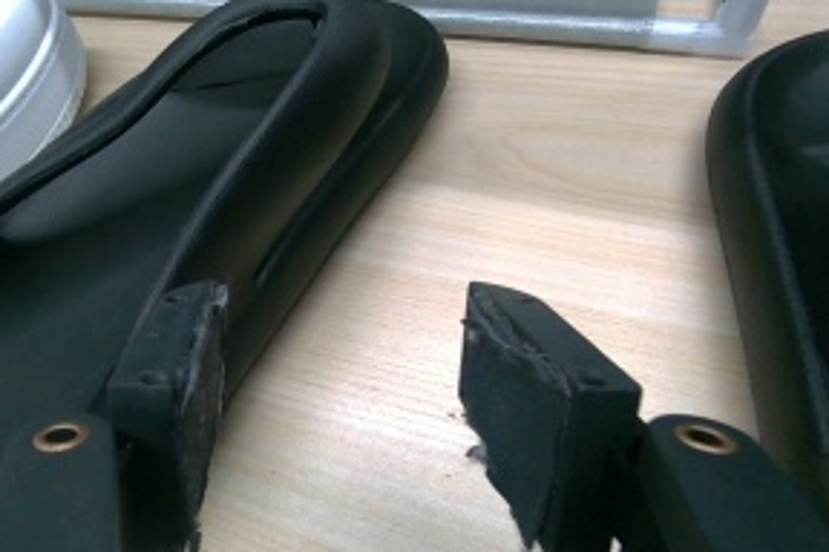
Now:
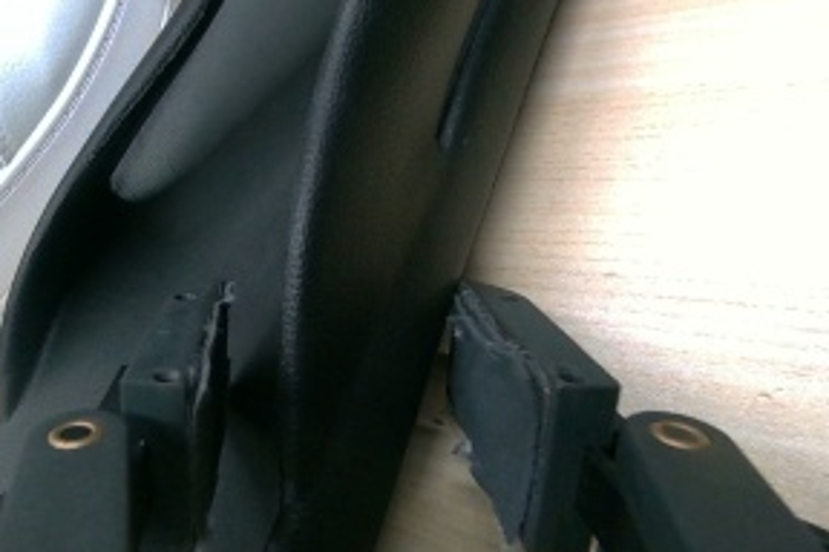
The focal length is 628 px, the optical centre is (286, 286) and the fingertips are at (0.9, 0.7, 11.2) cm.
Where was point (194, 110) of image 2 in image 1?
[82, 188]
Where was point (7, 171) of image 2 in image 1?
out of view
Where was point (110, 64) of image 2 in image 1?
[10, 131]
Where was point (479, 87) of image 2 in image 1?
[300, 239]
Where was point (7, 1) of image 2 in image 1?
out of view
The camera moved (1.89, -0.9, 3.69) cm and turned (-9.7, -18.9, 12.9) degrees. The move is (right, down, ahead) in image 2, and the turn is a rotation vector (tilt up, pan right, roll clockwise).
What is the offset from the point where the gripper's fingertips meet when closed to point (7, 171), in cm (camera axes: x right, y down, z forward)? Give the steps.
In image 1: out of view, so can't triangulate
Estimated depth ~ 18.6 cm
Right of the camera = (x - centre x) * depth / focal length = (7 - 286) * 18.6 / 628 = -8.3 cm
Down from the camera = (y - centre y) * depth / focal length = (171 - 286) * 18.6 / 628 = -3.4 cm
From the fingertips = (right, down, depth) - fingertips = (-8.3, -3.4, 18.6) - (0.9, 0.7, 11.2) = (-9.2, -4.1, 7.4) cm
Between the fingers? no
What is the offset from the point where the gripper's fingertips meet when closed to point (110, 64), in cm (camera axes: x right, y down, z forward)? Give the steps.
In image 1: (10, 131)
Lens distortion: small
Without the rotation = (10, 131) rotated by (9.7, 18.9, -12.9) degrees = (187, 74)
Shift in x = 187 - 110 = 77 px
Pixels from centre = 187 - 286 = -99 px
Depth = (focal length * move right - pixels from centre * move ahead) / shift = (628 * 1.89 - (-99) * 3.69) / 77 = (1186.92 - (-365.31)) / 77 = 1552.23 / 77 = 20.2 cm
Right of the camera = (x - centre x) * depth / focal length = (110 - 286) * 20.2 / 628 = -5.7 cm
Down from the camera = (y - centre y) * depth / focal length = (64 - 286) * 20.2 / 628 = -7.1 cm
From the fingertips = (right, down, depth) - fingertips = (-5.7, -7.1, 20.2) - (0.9, 0.7, 11.2) = (-6.6, -7.8, 9.0) cm
Between the fingers? no
